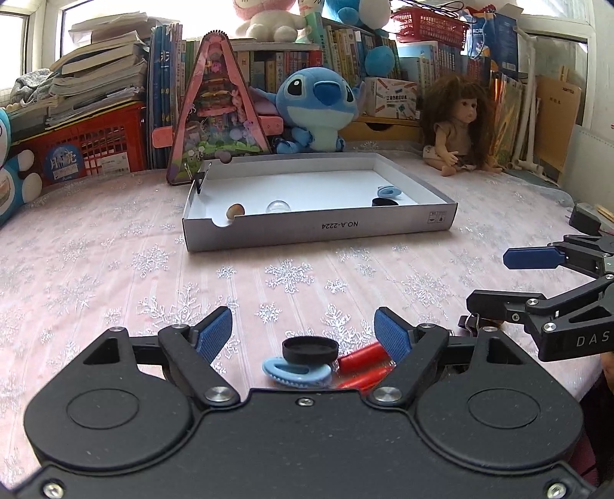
Distance of the point at <88, 204> from the lens, in cm? A rough figure will do. Don't use digits. Answer: Thirty-five centimetres
From where this photo was taken, how far away is the point at <246, 217>, in cm? A rough figure will do. Don't use digits. Answer: Twenty-five centimetres
What distance is the point at <415, 298> from the camera at, in cm? A rough figure will do. Don't use digits. Answer: Twenty-two centimetres
Not the pixel distance, the real one: how far is the point at <324, 324> from the point at <415, 298>, in cm? A rough figure will do. Don't use digits. Answer: Eight centimetres
